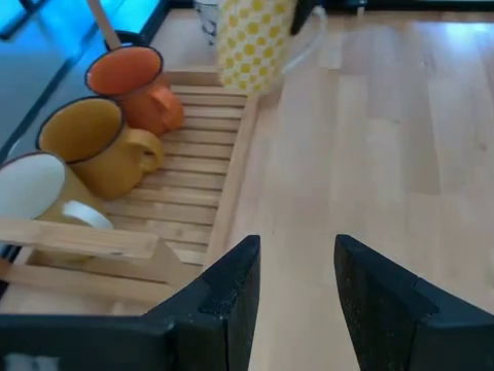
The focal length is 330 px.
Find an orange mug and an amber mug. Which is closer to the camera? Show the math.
Orange mug: pixel (126, 78), depth ~ 50.5 cm
Amber mug: pixel (110, 153), depth ~ 40.5 cm
Compare the depths: 40.5 < 50.5
Closer to the camera: amber mug
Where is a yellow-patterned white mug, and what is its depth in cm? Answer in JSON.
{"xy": [254, 37], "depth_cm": 32.8}
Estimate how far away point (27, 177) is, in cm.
35.4
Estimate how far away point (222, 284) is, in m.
0.070
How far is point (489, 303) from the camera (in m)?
0.358
